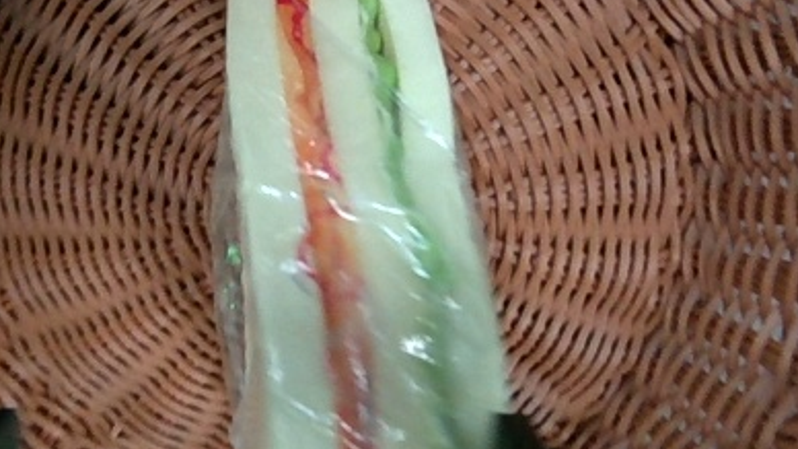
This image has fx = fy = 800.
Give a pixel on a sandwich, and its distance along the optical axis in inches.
(352, 338), 6.0 in
